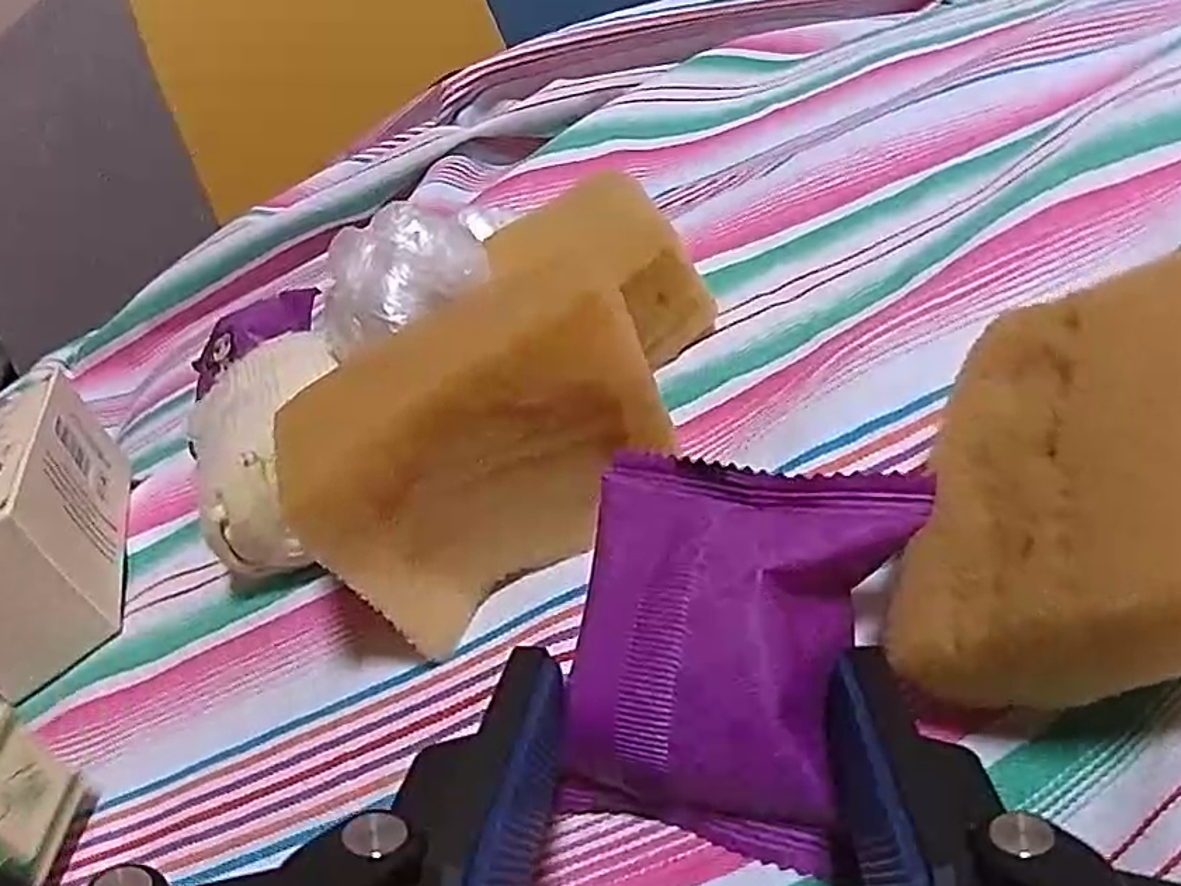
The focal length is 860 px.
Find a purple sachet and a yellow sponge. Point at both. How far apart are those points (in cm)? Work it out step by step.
Purple sachet: at (723, 579), depth ≈ 12.4 cm
Yellow sponge: at (1129, 433), depth ≈ 10.7 cm
Difference across the image ≈ 5.9 cm
Depth difference = 12.4 − 10.7 = 1.7 cm
Distance = √(difference across the image² + depth difference²) = √(5.9² + 1.7²) = 6.1 cm
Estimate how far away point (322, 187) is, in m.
0.439
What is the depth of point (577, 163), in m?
0.341
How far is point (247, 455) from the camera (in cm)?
18.6
